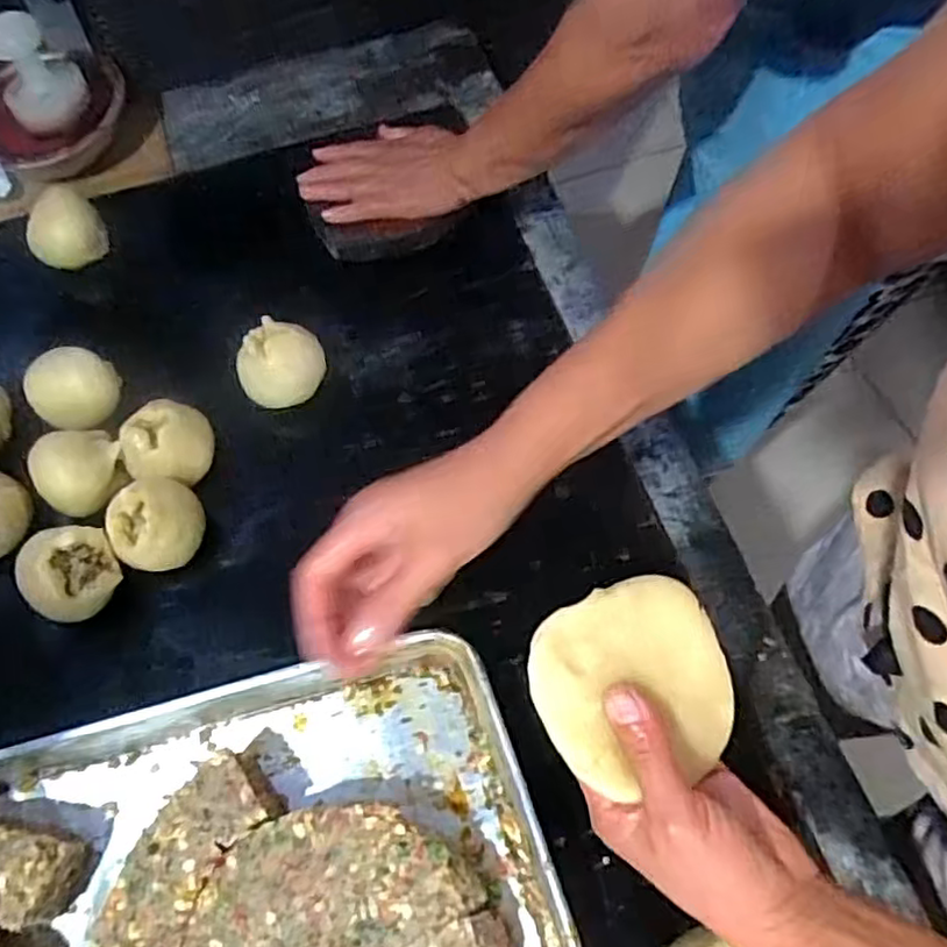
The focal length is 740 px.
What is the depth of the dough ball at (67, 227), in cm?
73.5
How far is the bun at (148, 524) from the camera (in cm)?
59.9
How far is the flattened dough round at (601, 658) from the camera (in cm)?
35.4
